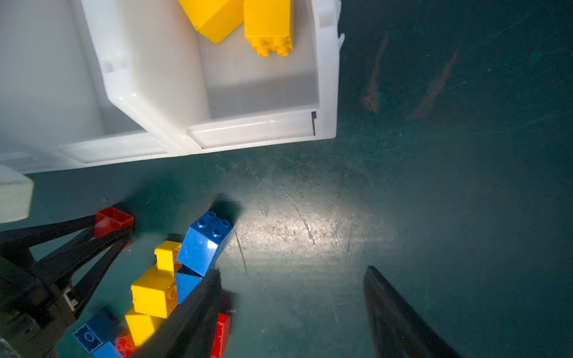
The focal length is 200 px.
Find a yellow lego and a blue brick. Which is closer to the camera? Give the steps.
Yellow lego: pixel (269, 16), depth ≈ 13.6 cm
Blue brick: pixel (188, 279), depth ≈ 21.4 cm
Compare the depths: 13.6 < 21.4
Answer: yellow lego
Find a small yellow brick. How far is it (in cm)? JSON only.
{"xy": [144, 325], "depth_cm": 21.7}
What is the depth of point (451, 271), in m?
0.187
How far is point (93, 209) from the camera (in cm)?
23.4
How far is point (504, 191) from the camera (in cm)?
16.7
